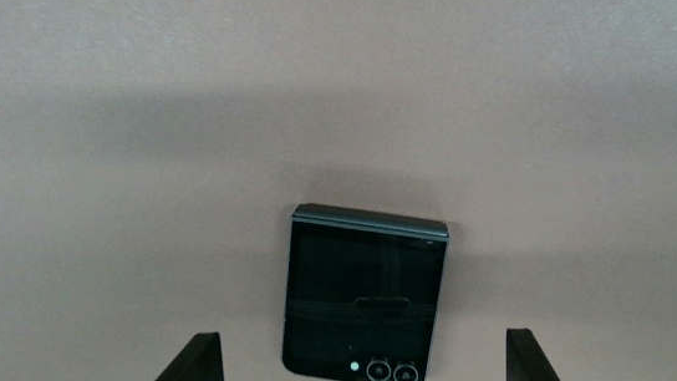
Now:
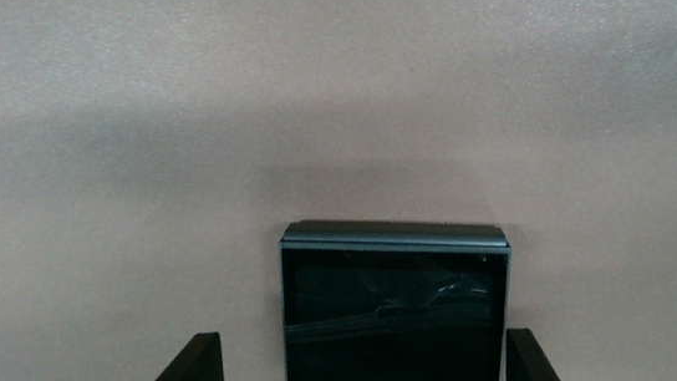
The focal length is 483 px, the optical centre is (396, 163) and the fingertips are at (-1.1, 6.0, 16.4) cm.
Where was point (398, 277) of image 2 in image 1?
[372, 250]
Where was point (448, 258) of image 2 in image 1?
[406, 240]
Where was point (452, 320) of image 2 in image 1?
[404, 284]
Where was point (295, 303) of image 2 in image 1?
[297, 261]
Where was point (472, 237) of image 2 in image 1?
[425, 227]
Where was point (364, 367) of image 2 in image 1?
[340, 311]
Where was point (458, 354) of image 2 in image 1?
[406, 308]
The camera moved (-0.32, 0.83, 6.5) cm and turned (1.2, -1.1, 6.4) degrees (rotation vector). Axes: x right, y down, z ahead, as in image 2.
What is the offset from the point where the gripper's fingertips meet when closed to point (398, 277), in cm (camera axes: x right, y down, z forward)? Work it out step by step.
In image 1: (372, 250)
Lens distortion: small, but the parallax is too slight for a reliable depth
Depth ≈ 14.9 cm
Right of the camera = (x - centre x) * depth / focal length = (398 - 396) * 14.9 / 483 = 0.1 cm
Down from the camera = (y - centre y) * depth / focal length = (277 - 163) * 14.9 / 483 = 3.5 cm
Offset = (right, down, depth) - fingertips = (0.1, 3.5, 14.9) - (-1.1, 6.0, 16.4) = (1.2, -2.5, -1.5) cm
Between the fingers? no
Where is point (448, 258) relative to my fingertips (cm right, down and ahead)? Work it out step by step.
In image 1: (406, 240)
Lens distortion: small
Without the rotation = (406, 240) rotated by (-1.2, 1.1, -6.4) degrees = (424, 248)
Shift in x = 424 - 448 = -24 px
Pixels from centre = 424 - 396 = 28 px
Depth = (focal length * move right - pixels from centre * move ahead) / shift = (483 * (-0.32) - 28 * 6.5) / (-24) = (-154.56 - 182) / (-24) = -336.56 / (-24) = 14.0 cm
Right of the camera = (x - centre x) * depth / focal length = (448 - 396) * 14.0 / 483 = 1.5 cm
Down from the camera = (y - centre y) * depth / focal length = (258 - 163) * 14.0 / 483 = 2.8 cm
Offset = (right, down, depth) - fingertips = (1.5, 2.8, 14.0) - (-1.1, 6.0, 16.4) = (2.6, -3.2, -2.4) cm
Between the fingers? no
